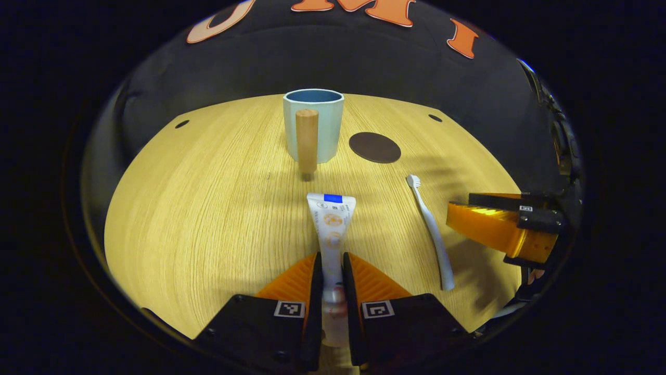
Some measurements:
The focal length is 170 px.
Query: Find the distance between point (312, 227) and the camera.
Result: 17.8 cm
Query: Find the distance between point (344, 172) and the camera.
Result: 23.3 cm
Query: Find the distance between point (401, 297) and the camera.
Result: 7.4 cm
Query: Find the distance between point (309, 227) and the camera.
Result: 17.7 cm
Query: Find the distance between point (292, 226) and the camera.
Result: 17.6 cm
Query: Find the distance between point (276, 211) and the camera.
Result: 18.5 cm
